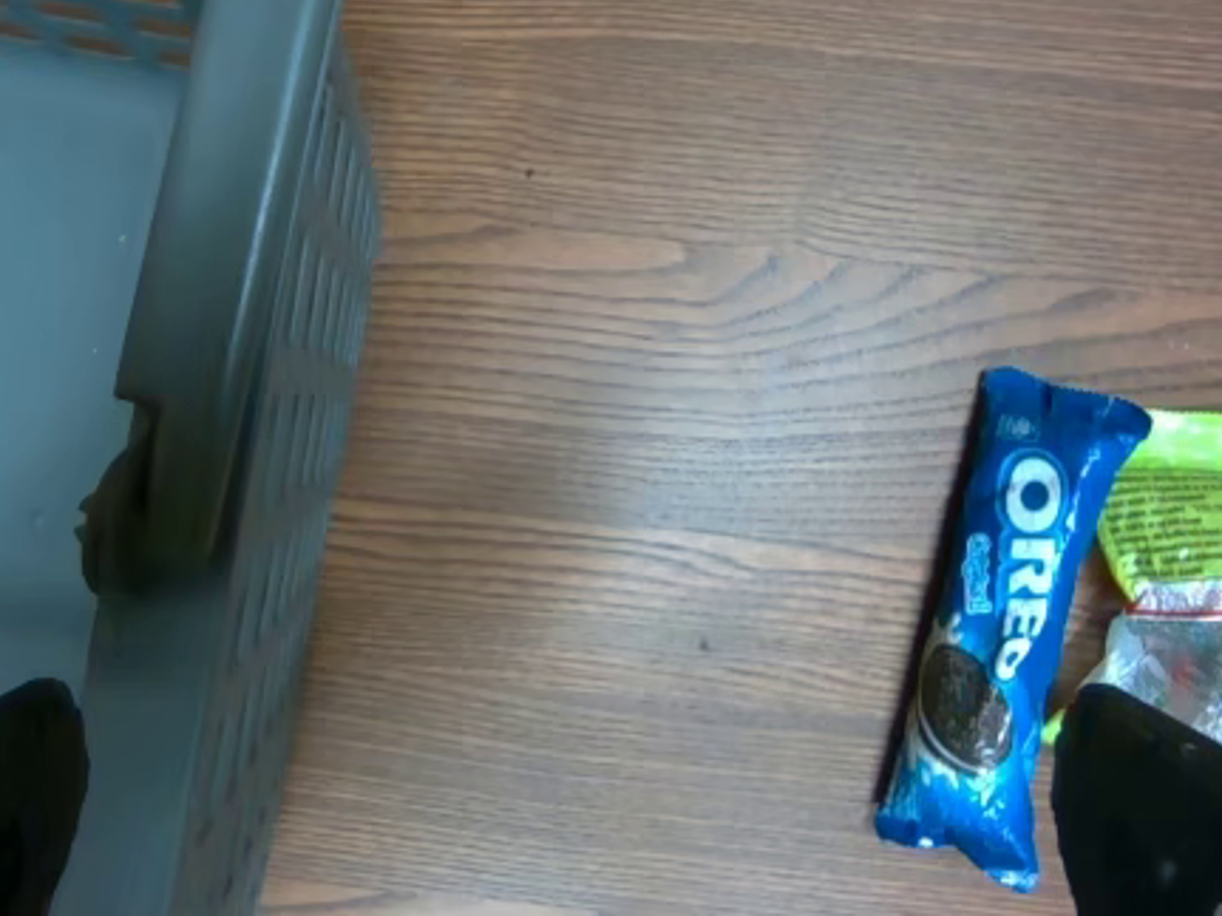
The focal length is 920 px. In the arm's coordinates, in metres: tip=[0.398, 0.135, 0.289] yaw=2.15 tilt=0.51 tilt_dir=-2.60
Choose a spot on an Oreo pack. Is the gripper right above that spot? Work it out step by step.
Oreo pack: pixel (1013, 616)
Where the gripper would land: (540, 524)
Error right in the picture ≈ 0.184 m
Error up in the picture ≈ -0.032 m
Picture right, in the arm's axes = (cos(yaw), sin(yaw)) = (cos(2.15), sin(2.15)) = (-0.547, 0.837)
Picture up, in the arm's axes = (-sin(yaw), cos(yaw)) = (-0.837, -0.547)
Move = error right × picture right + error up × picture up = 0.184 × (-0.547, 0.837) + (-0.032) × (-0.837, -0.547) = (-0.074, 0.172) m
Target = tip + move = (0.398, 0.135) + (-0.074, 0.172) = (0.324, 0.307) m
Distance to move = √((-0.074)² + 0.172²) = 0.187 m
Lined up (within 0.02 m)? 0.187 ≥ 0.02, so no
